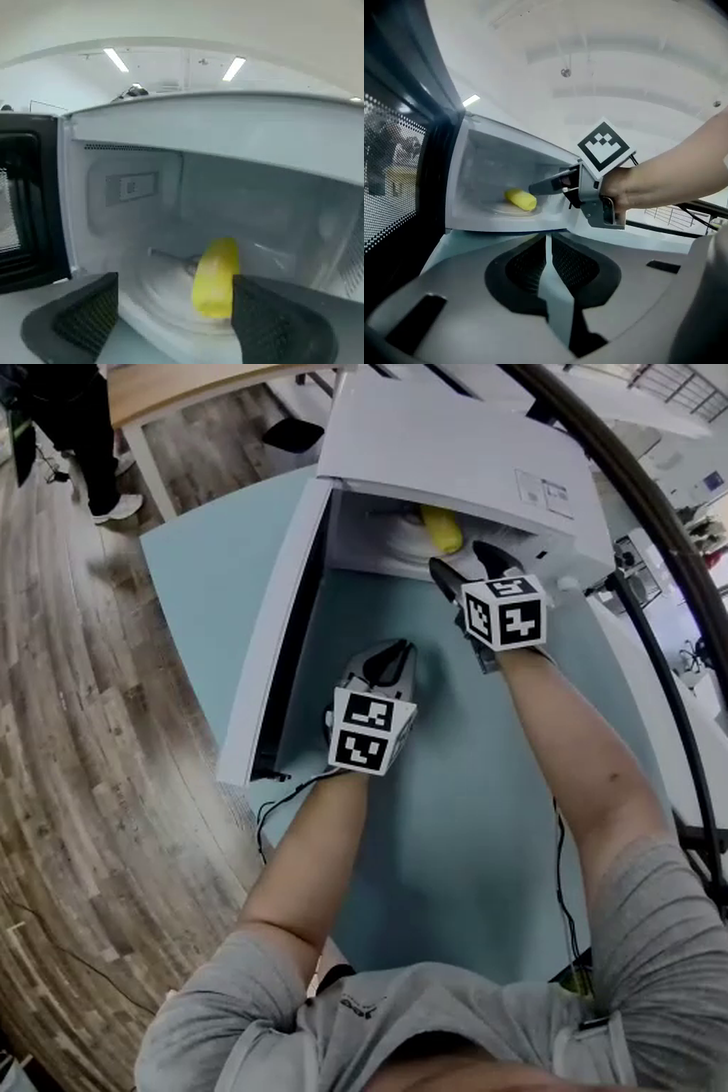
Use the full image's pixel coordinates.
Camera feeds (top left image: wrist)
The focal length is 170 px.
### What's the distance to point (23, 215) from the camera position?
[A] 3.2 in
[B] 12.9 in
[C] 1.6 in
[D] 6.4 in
D

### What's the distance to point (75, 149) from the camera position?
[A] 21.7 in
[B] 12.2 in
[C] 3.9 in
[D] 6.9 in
D

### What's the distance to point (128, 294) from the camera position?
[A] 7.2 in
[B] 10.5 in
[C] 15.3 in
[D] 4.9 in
A

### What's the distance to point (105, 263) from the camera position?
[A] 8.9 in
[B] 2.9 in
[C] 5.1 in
A

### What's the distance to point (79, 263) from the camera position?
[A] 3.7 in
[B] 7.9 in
B

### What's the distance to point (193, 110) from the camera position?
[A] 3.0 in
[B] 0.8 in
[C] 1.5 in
A

